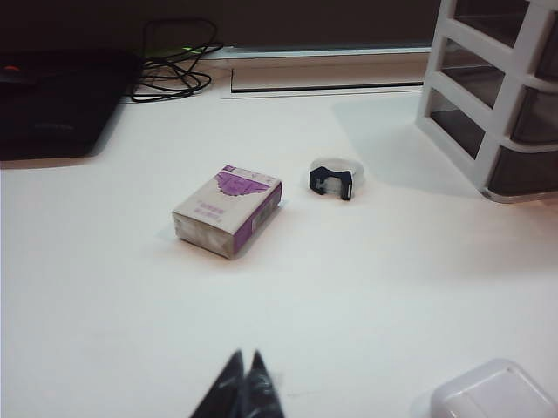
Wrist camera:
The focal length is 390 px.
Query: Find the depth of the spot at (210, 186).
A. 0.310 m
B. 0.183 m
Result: A.
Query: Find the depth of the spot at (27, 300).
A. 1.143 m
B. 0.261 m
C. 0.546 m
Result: B.
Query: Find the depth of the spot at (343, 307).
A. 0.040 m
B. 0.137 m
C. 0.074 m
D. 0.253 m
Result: D.
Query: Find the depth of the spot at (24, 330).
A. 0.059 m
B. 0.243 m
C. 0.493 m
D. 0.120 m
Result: B.
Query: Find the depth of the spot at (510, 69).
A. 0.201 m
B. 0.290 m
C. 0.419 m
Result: B.
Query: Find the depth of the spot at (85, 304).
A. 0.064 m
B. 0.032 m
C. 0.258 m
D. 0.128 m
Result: C.
